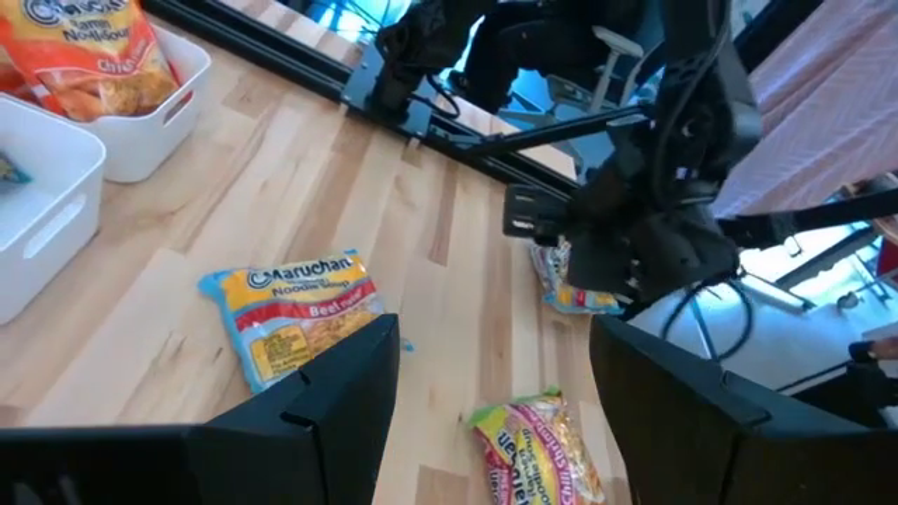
From the hand's current position, the orange-edged Maruchan noodle packet near (79, 42) is to the left.
To bring the jaws onto the orange-edged Maruchan noodle packet near (79, 42) vertically in the wrist view, the gripper should travel 0.094 m up.
The forward distance from the fingertips along the gripper's axis to the orange-edged Maruchan noodle packet near (79, 42) is 0.299 m.
